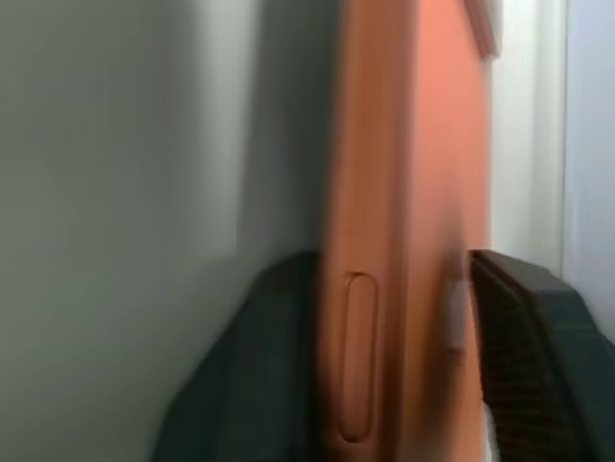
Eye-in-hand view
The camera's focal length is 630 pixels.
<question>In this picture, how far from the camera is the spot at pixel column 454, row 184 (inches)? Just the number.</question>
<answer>3.7</answer>
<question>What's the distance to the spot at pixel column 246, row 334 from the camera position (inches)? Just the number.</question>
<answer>2.7</answer>
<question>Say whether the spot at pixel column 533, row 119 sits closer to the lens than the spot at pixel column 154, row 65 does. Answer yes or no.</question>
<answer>No.</answer>
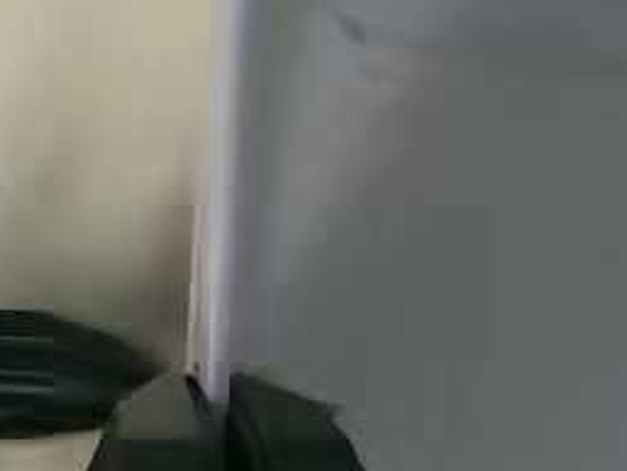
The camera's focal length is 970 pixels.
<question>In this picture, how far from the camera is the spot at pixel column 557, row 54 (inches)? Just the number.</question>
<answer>5.8</answer>
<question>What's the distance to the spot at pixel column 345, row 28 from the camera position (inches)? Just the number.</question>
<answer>5.4</answer>
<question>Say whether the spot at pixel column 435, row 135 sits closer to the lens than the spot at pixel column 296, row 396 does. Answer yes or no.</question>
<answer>No.</answer>
